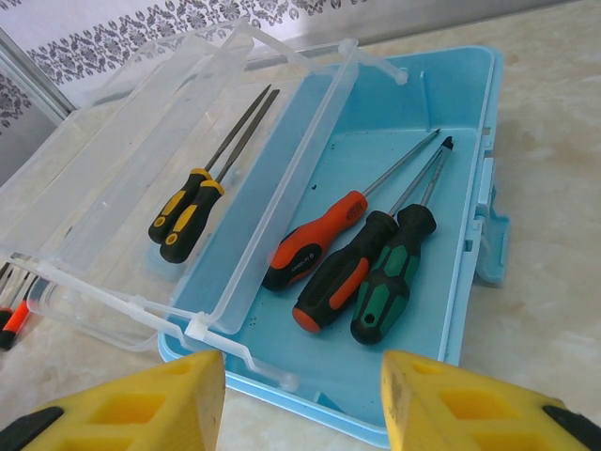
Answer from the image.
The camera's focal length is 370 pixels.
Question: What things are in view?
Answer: Screwdrivers, yellow-and-black-handled tools, an open plastic box with a clear lid, gripper fingers

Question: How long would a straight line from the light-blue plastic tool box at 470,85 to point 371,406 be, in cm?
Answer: 23.9 centimeters.

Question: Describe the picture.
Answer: An open plastic box with screwdrivers inside sits on a mottled beige surface, with two more tools seen by its clear lid and yellow gripper fingers at the bottom edge.

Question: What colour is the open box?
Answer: The open box is light blue.

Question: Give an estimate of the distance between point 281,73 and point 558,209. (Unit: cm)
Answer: 38.1 centimeters.

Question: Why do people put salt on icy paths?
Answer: To melt the ice

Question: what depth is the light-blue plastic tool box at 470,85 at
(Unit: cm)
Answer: 27.9 centimeters.

